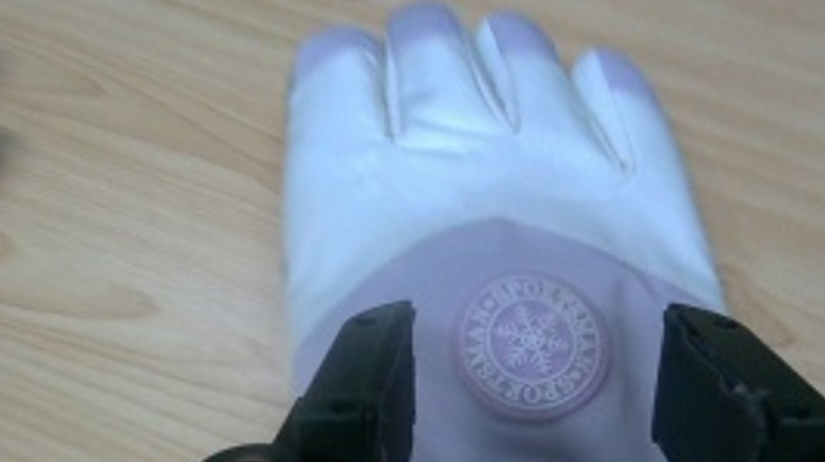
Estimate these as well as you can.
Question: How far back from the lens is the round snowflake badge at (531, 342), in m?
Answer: 0.130 m

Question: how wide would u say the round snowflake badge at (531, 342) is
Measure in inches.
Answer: 1.1 in

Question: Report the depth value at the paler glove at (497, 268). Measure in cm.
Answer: 13.7 cm

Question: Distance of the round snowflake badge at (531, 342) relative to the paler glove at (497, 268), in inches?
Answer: 0.7 in

